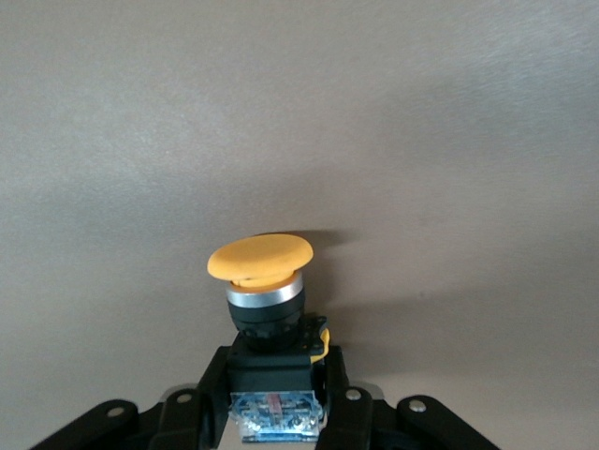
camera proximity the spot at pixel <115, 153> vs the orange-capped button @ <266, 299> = the orange-capped button @ <266, 299>
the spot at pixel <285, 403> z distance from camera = 5.4 in
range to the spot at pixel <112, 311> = 6.8 in
